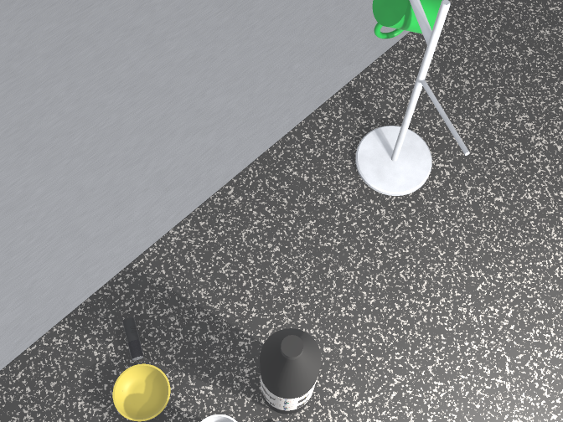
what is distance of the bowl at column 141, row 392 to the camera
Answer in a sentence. The bowl at column 141, row 392 has a depth from the camera of 1.32 m.
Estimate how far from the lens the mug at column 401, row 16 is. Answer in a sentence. Seen from the camera, the mug at column 401, row 16 lies at a depth of 1.17 m.
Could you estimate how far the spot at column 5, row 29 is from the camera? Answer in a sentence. From the viewpoint of this photo, the spot at column 5, row 29 is 2.65 m away.
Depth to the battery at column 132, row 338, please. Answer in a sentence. The distance between the lens and the battery at column 132, row 338 is 1.34 m.
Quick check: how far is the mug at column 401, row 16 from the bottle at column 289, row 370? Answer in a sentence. The real-world distance between the mug at column 401, row 16 and the bottle at column 289, row 370 is approximately 0.55 m.
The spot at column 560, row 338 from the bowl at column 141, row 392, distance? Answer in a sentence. The direct distance between the spot at column 560, row 338 and the bowl at column 141, row 392 works out to 0.73 m.
